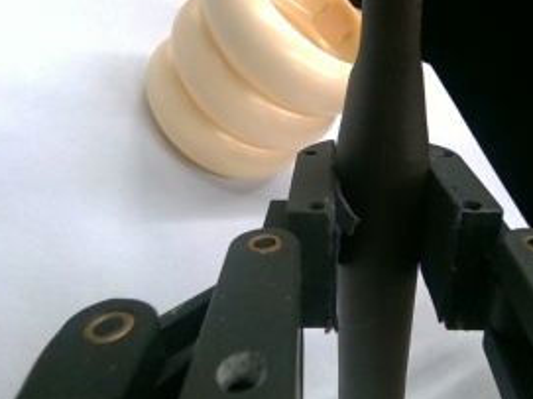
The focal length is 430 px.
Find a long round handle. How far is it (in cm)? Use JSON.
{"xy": [384, 114], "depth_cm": 8.5}
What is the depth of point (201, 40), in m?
0.203
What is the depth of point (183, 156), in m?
0.239
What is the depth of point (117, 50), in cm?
24.8
